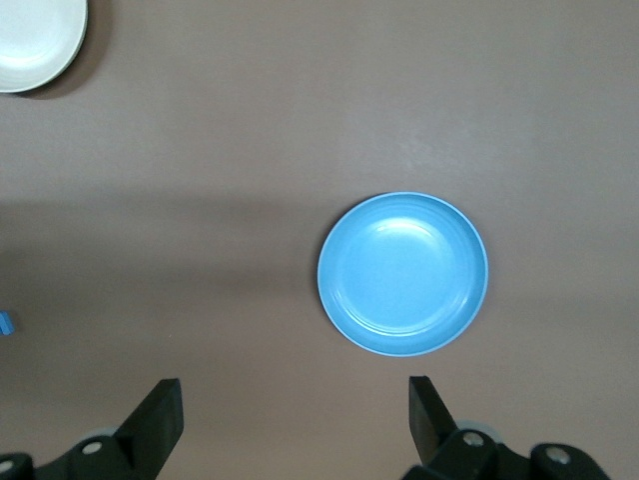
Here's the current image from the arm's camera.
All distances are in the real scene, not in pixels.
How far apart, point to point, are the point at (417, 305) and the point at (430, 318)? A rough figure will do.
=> 0.02 m
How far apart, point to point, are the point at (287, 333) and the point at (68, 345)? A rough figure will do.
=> 0.29 m
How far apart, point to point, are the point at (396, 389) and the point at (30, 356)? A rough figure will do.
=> 0.49 m
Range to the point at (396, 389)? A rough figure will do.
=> 0.50 m
